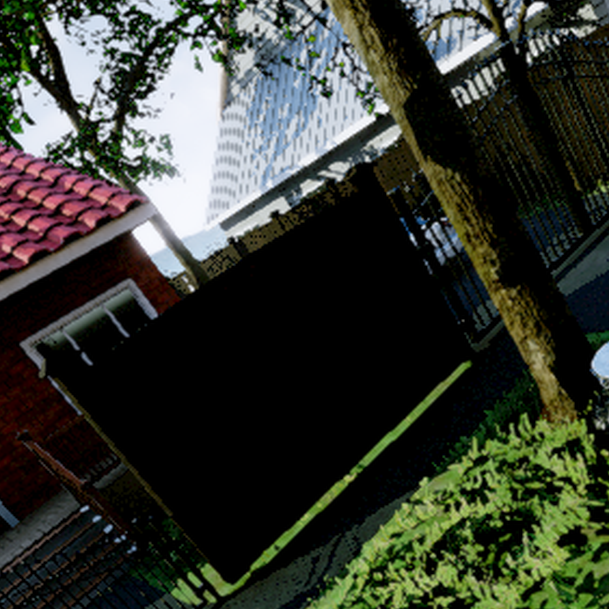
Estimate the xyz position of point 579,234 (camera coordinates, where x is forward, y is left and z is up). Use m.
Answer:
(10.19, -4.16, 1.06)

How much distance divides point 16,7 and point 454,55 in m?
10.8

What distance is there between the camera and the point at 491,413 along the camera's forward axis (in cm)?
656

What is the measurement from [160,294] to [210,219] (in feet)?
54.1

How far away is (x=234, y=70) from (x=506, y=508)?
24.0m

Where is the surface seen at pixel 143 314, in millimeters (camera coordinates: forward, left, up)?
(12532, 2562, -283)

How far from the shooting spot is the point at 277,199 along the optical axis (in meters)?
25.6

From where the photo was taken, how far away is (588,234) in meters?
10.1

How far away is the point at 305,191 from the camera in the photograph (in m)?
24.1

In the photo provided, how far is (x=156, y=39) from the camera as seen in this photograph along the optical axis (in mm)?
23778

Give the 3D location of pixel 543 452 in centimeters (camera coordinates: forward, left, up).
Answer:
(537, -197, -121)

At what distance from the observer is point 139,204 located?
1249cm

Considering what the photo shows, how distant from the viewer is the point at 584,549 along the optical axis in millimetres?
4029

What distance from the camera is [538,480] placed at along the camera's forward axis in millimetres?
5204

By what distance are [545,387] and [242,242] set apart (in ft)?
65.4

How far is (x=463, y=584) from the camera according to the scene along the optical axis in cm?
457

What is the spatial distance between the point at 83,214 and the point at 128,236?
839 mm

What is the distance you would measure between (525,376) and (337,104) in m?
15.8
